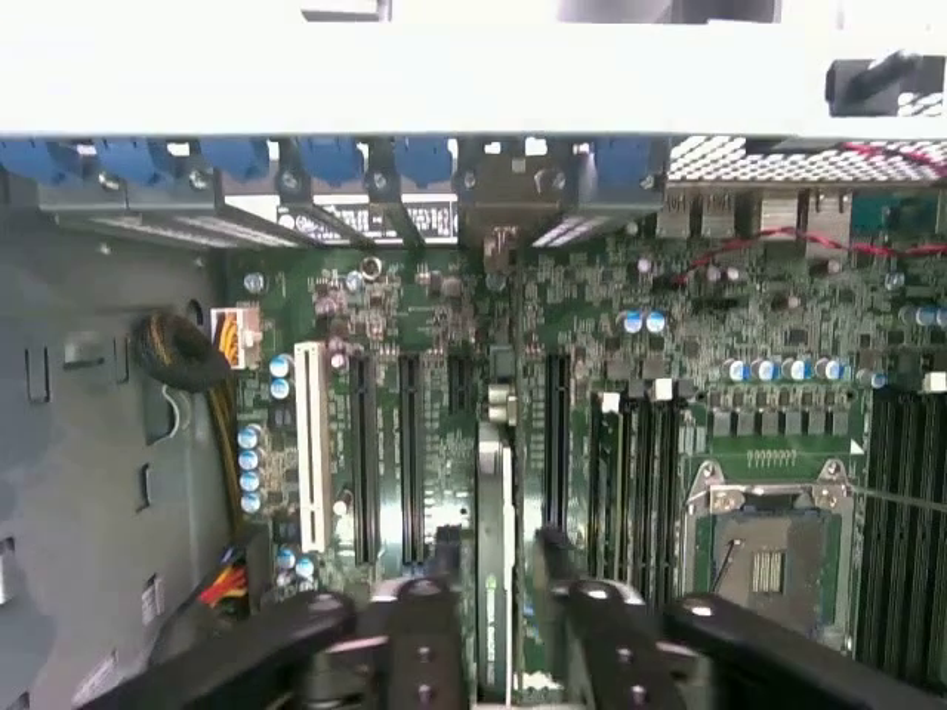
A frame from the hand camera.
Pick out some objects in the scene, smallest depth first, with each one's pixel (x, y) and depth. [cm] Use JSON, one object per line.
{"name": "black cable bundle", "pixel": [167, 345], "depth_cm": 18.2}
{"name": "white expansion slot", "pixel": [311, 369], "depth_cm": 23.2}
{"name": "blue capacitor", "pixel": [656, 321], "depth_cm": 23.7}
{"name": "blue capacitor", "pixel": [632, 321], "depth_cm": 23.8}
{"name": "blue capacitor", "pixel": [280, 366], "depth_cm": 23.8}
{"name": "blue capacitor", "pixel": [280, 388], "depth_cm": 23.9}
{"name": "blue capacitor", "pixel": [247, 437], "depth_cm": 24.0}
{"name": "blue capacitor", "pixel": [249, 459], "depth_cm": 24.0}
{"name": "blue capacitor", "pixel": [249, 479], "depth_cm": 24.1}
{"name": "blue capacitor", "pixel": [250, 502], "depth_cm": 24.3}
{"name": "black memory slot", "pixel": [558, 367], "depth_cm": 24.4}
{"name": "black memory slot", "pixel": [459, 367], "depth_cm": 24.5}
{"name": "black memory slot", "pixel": [410, 410], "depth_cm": 24.6}
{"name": "black memory slot", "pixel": [364, 438], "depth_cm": 24.6}
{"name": "blue capacitor", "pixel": [286, 558], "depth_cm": 24.7}
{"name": "green computer motherboard", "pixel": [756, 426], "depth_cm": 24.8}
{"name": "blue capacitor", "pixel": [304, 567], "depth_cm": 24.8}
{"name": "black memory slot", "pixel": [598, 465], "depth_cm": 25.1}
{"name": "black memory slot", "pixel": [666, 505], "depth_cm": 25.2}
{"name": "black memory slot", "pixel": [641, 540], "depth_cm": 25.4}

